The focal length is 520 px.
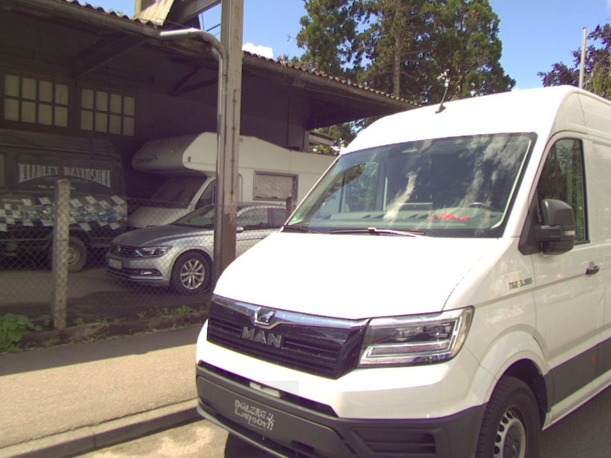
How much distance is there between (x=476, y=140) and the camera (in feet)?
12.1

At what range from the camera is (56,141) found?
9192 mm

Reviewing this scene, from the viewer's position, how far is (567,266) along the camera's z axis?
330 centimetres

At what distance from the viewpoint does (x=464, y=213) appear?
3260 mm

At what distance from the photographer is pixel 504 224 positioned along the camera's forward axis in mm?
2954

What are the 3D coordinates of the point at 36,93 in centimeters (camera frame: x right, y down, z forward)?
(-587, -285, 1105)

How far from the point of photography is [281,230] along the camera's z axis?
13.6ft

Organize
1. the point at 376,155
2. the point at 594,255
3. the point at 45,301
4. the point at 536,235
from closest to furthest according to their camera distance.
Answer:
1. the point at 536,235
2. the point at 594,255
3. the point at 376,155
4. the point at 45,301

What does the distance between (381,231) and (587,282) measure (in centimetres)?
148

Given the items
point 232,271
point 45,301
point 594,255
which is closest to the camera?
point 232,271

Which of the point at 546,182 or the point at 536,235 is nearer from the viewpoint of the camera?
the point at 536,235

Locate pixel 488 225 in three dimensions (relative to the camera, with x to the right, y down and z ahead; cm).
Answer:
(100, -2, 290)

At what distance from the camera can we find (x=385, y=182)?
5.07 metres

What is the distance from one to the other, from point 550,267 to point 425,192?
1.61 metres

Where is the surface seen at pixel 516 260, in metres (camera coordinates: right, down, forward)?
(1.13, 0.16, 2.86)

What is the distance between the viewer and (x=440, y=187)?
4688mm

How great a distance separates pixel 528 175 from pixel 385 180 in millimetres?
2046

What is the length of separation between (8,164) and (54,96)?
11.1 feet

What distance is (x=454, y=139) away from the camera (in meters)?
3.68

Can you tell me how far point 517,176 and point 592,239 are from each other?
102 cm

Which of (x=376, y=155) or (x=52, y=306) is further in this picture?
(x=52, y=306)

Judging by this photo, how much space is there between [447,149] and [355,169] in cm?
75

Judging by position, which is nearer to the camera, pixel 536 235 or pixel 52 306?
pixel 536 235
